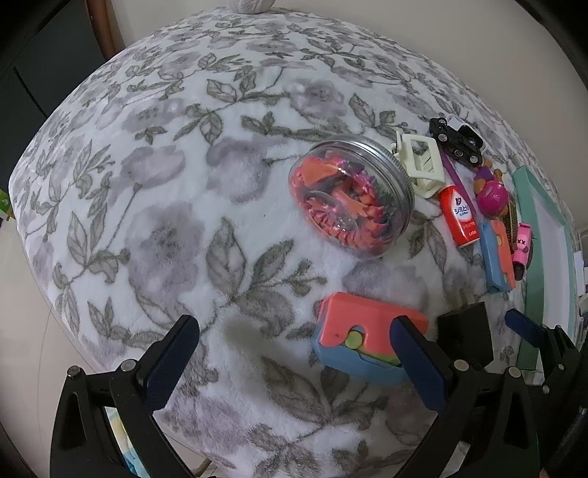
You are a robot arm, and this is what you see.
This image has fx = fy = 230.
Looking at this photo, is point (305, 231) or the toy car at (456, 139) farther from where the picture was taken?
the toy car at (456, 139)

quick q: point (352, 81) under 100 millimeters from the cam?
no

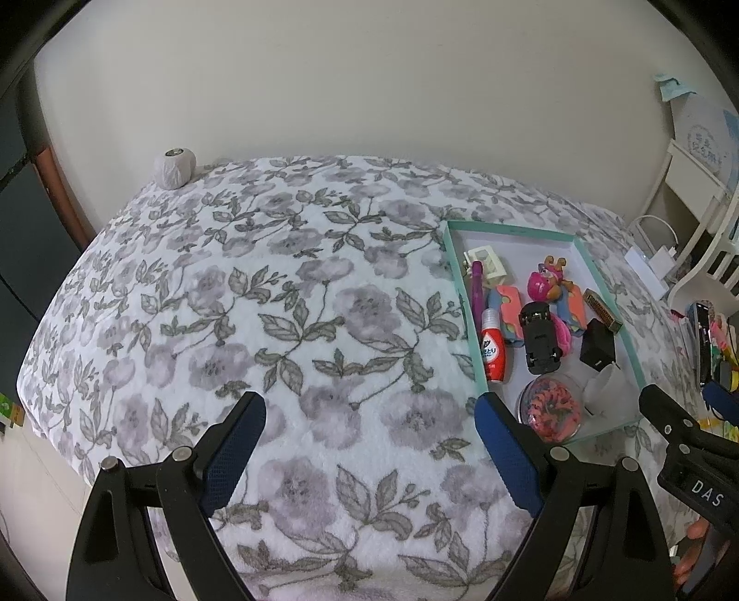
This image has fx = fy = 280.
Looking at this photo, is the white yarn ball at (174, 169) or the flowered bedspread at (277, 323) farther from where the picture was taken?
the white yarn ball

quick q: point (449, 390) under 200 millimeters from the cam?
no

